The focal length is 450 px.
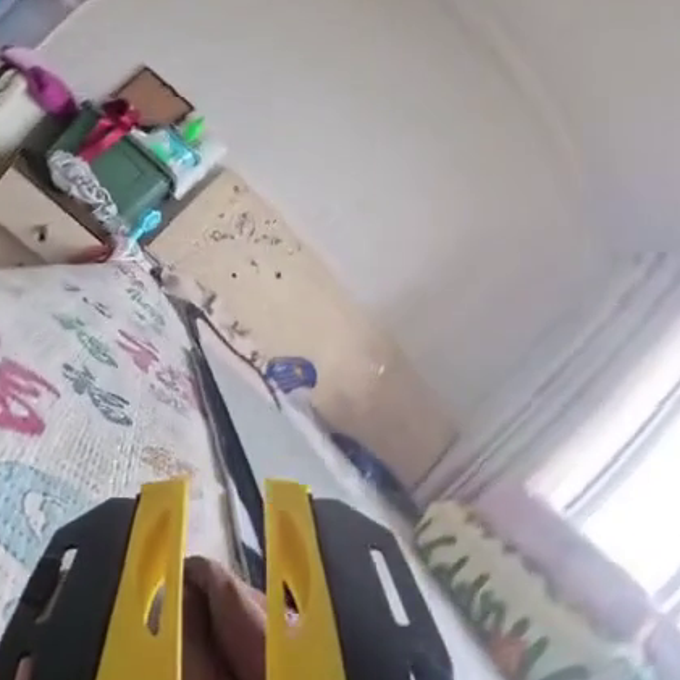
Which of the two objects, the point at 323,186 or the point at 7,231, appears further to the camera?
the point at 323,186

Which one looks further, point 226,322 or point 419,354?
point 419,354

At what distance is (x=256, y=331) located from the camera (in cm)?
233.2

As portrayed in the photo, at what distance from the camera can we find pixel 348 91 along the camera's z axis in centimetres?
244.2

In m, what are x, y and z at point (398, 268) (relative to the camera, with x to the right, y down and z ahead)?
(0.335, -0.410, 2.656)

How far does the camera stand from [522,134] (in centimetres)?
278.9

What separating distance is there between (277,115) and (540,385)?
2.07 m

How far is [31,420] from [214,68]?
2512 millimetres

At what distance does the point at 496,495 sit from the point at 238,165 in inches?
77.98

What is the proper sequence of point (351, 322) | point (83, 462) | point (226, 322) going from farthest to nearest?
point (351, 322) > point (226, 322) > point (83, 462)

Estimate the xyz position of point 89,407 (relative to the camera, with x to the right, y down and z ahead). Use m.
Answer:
(-0.187, 0.044, 0.303)

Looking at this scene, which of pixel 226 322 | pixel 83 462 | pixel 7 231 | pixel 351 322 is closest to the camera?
pixel 83 462

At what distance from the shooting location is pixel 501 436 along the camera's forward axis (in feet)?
8.36

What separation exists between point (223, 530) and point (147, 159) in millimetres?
1899

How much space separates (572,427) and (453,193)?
56.98 inches

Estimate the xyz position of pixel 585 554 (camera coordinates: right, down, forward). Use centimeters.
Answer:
(86.7, 64.1, 132.4)

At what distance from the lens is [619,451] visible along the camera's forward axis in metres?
2.31

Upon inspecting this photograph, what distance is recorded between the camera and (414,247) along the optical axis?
2674 mm

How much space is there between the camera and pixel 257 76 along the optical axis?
7.453 ft

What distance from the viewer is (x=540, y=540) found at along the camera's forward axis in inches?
58.14

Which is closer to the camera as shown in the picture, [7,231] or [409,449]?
[7,231]

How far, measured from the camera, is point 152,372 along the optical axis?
55.5 centimetres

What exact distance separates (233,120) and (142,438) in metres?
2.31
